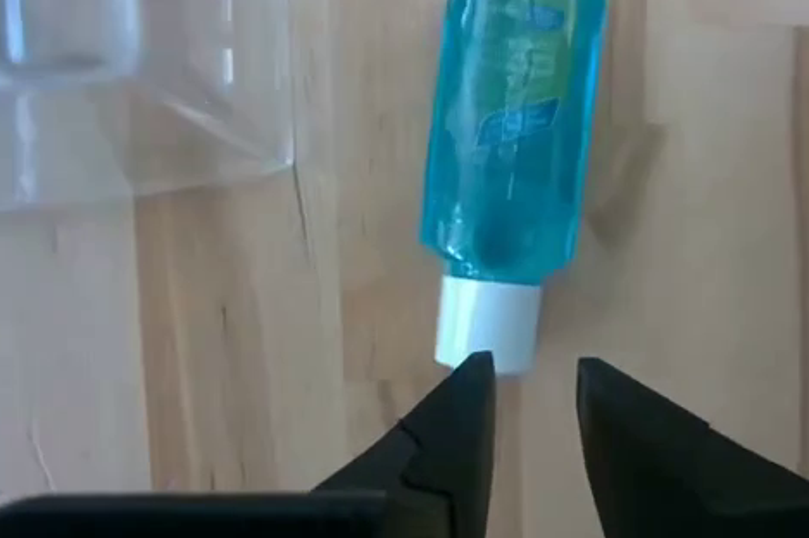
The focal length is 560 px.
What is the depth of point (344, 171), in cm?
13.3
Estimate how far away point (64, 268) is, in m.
0.127
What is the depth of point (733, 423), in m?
0.150
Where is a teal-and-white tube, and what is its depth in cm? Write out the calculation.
Pixel: (507, 156)
Edges: (431, 156), (583, 175)
Apparent span = sqrt((583 - 431)^2 + (175 - 156)^2) = 153 px
Physical span ≈ 3.6 cm
Depth = focal length * physical span / apparent span = 560 * 3.6 / 153 = 13.2 cm
